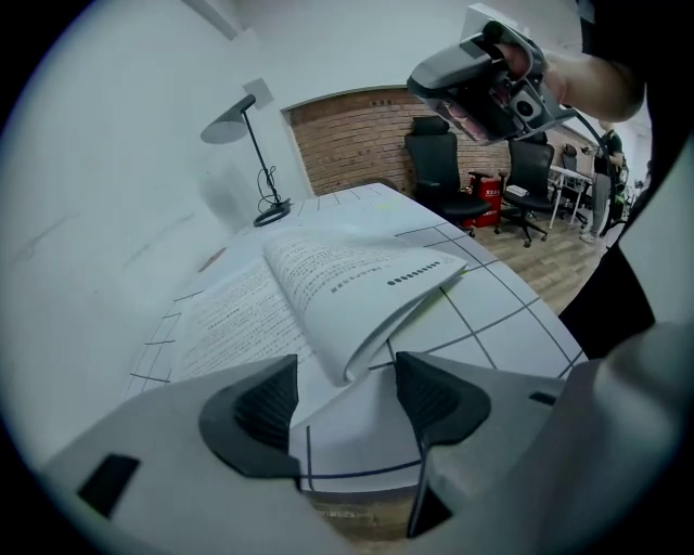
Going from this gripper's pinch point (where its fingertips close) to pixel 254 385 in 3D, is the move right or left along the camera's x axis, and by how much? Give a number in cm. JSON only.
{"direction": "left", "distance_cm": 4.3}

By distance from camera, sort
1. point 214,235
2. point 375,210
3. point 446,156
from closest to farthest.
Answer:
point 375,210
point 214,235
point 446,156

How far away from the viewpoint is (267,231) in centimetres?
45.7

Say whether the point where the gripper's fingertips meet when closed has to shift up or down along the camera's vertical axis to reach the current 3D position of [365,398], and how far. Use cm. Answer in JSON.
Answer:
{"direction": "down", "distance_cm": 3.4}

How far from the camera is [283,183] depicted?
1.20 m

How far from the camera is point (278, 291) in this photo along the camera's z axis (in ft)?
0.63

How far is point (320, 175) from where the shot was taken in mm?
1381

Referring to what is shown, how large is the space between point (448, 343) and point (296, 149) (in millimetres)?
1651

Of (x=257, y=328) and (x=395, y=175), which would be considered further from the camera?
(x=395, y=175)

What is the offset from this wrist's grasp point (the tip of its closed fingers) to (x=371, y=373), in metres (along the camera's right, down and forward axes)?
(0.009, 0.022, 0.004)

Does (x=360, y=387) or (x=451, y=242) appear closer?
(x=360, y=387)

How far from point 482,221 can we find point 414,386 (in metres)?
2.47

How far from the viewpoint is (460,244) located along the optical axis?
21.2cm

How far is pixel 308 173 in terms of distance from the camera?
1.36 meters

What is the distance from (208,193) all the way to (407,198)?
2.206ft

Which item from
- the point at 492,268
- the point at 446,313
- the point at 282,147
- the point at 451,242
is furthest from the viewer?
the point at 282,147

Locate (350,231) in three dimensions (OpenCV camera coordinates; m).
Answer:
(0.004, -0.087, 0.311)

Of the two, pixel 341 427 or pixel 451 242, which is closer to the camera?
pixel 341 427

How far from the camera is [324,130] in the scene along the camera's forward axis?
113.1 centimetres

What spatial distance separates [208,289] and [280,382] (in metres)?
0.28

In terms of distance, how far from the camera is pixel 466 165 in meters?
1.37

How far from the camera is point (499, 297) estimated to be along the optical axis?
0.13 meters

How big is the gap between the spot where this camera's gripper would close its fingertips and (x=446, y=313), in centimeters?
8.9

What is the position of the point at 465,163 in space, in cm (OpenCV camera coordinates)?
(128.9, -124.9, 136.0)

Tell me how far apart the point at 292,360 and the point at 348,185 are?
1.66m

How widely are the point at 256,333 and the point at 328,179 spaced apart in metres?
1.60

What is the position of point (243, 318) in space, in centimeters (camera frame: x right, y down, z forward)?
(-12.2, 4.9, 16.8)
